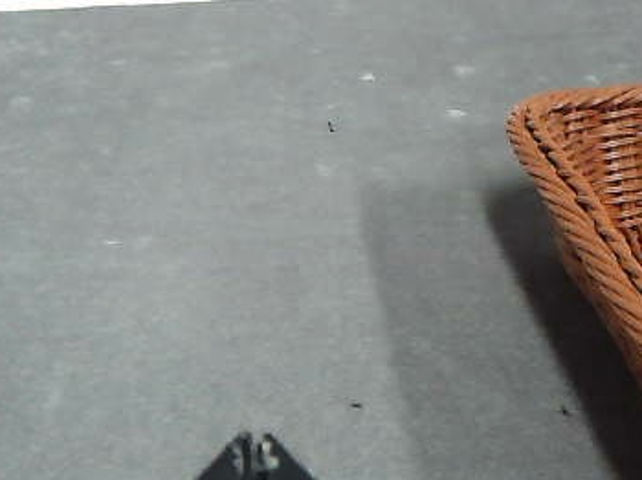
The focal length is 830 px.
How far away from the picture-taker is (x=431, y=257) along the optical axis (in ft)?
1.256

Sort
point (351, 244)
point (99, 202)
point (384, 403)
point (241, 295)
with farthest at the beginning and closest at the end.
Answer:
point (99, 202), point (351, 244), point (241, 295), point (384, 403)

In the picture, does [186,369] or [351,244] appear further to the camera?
[351,244]

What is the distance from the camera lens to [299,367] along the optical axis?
0.318m

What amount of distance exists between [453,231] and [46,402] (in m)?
0.203

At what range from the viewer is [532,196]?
0.427 meters

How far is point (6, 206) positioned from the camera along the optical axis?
1.415ft

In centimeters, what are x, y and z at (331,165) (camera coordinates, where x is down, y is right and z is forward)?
(-4.1, 0.5, 46.5)

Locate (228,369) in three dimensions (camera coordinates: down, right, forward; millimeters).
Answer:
(50, -36, 317)

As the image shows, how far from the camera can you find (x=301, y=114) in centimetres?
52.6

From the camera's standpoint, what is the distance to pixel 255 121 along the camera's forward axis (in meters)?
0.520

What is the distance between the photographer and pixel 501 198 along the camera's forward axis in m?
0.427

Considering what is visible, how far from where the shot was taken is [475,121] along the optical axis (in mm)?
508

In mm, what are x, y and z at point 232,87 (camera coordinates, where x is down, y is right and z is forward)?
(-104, -61, 570)

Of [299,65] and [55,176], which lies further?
[299,65]

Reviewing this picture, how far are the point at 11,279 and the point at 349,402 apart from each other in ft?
0.563

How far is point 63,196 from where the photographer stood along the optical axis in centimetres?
43.9

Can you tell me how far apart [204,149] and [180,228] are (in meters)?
0.091

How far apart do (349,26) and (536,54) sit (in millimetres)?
150

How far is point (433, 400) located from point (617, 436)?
6.1 centimetres

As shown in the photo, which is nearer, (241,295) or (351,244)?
(241,295)

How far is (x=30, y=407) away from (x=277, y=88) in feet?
1.056

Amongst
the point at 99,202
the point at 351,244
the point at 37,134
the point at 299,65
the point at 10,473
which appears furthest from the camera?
the point at 299,65
